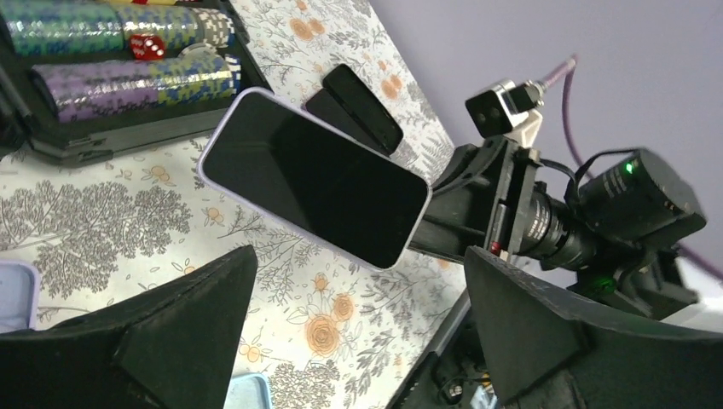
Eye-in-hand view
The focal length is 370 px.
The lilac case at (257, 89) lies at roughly 25 cm from the camera.
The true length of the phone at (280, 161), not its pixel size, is 15 cm.
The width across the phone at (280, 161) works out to 7 cm.
